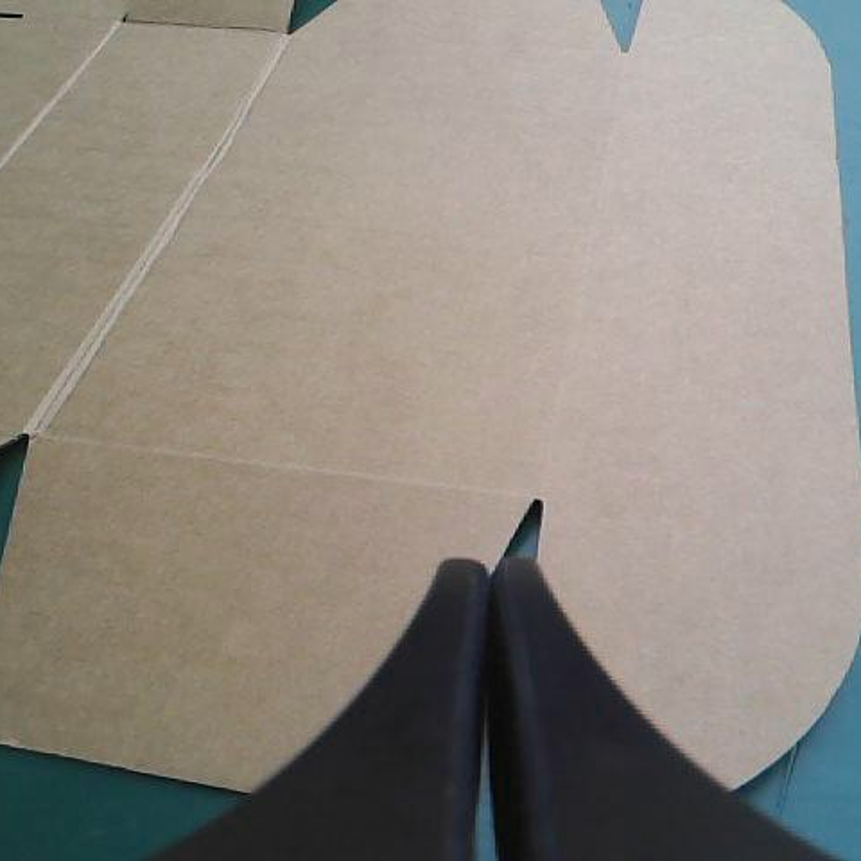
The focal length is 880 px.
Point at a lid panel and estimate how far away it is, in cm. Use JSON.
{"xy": [535, 269], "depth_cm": 35.5}
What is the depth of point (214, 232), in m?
0.376
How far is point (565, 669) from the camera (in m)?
0.089
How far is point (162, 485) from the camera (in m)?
0.295
